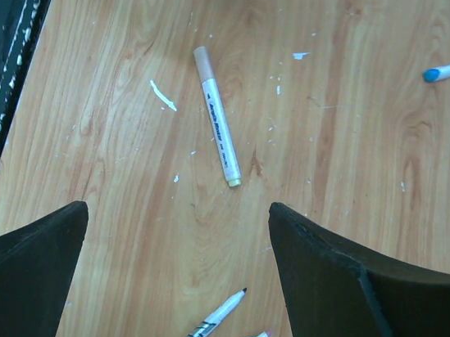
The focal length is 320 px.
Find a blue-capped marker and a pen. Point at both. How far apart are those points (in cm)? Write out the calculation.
Blue-capped marker: pixel (437, 74), depth ≈ 31.4 cm
Pen: pixel (220, 128), depth ≈ 27.3 cm
Gap across the image ≈ 22.8 cm
Depth gap = 31.4 - 27.3 = 4.1 cm
Total distance = √(gap across the image² + depth gap²) = √(22.8² + 4.1²) = 23.2 cm
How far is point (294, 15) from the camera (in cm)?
30.5
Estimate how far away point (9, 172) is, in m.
0.245
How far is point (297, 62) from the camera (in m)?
0.300
